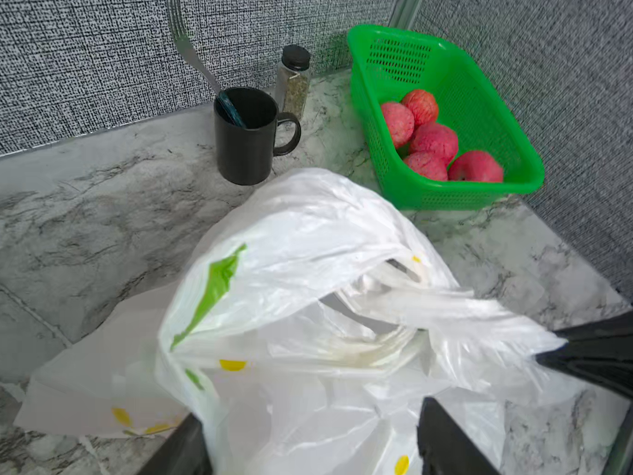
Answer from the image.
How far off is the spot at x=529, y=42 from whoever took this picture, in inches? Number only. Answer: 21.2
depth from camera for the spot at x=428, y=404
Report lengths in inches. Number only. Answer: 3.3
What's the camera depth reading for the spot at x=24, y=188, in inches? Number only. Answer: 14.2
